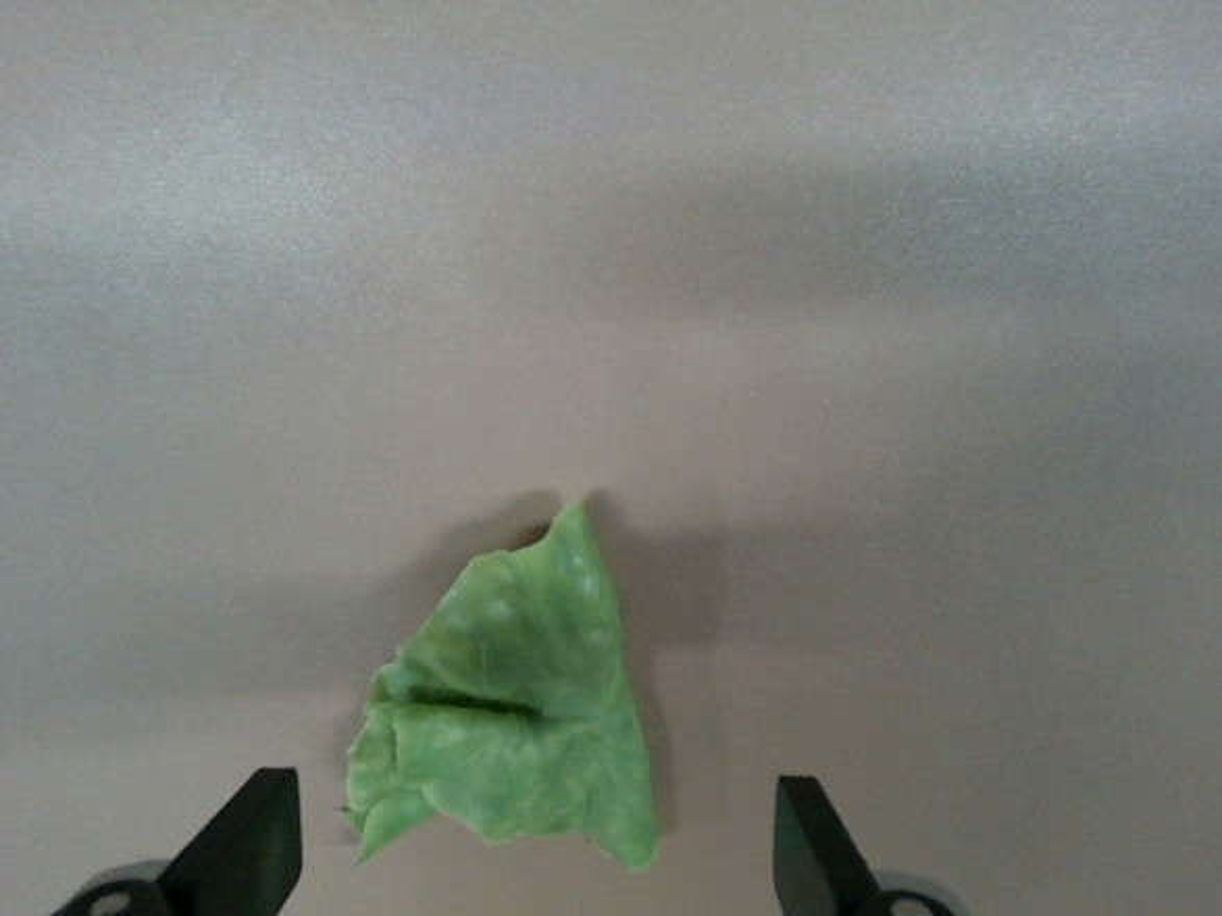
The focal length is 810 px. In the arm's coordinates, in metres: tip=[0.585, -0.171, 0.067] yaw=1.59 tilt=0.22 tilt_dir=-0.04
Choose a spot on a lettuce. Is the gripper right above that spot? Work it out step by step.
Lettuce: pixel (508, 719)
Going straight down, the gripper lands at: (553, 675)
Error right in the image: about -0.013 m
Error up in the image: about -0.016 m
Image right, in the arm's axes = (cos(yaw), sin(yaw)) = (cos(1.59), sin(1.59)) = (-0.019, 1.000)
Image up, in the arm's axes = (-sin(yaw), cos(yaw)) = (-1.000, -0.019)
Move = error right * image right + error up * image up = -0.013 * (-0.019, 1.000) + (-0.016) * (-1.000, -0.019) = (0.016, -0.013) m
New position = tip + move = (0.585, -0.171) + (0.016, -0.013) = (0.601, -0.184) m
Distance to move = sqrt(0.016^2 + (-0.013)^2) = 0.021 m
Lined up (within 0.02 m)? 0.021 >= 0.02, so no
